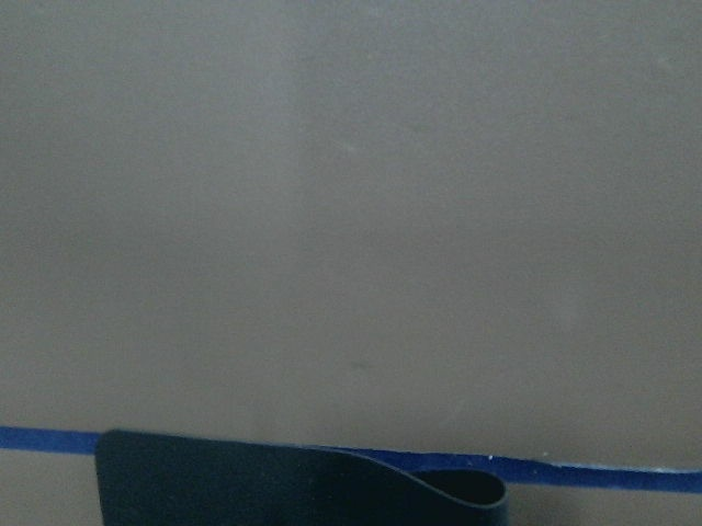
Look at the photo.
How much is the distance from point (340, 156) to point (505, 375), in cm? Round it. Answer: 9 centimeters.
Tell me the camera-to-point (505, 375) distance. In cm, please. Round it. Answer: 17 centimeters.
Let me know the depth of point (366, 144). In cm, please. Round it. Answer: 16 centimeters.
